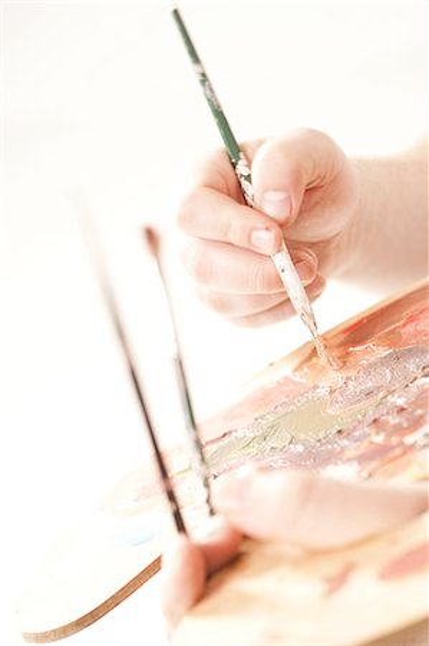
<question>depth from camera for the paintbrush seen at (132, 373)</question>
<answer>80.6 cm</answer>
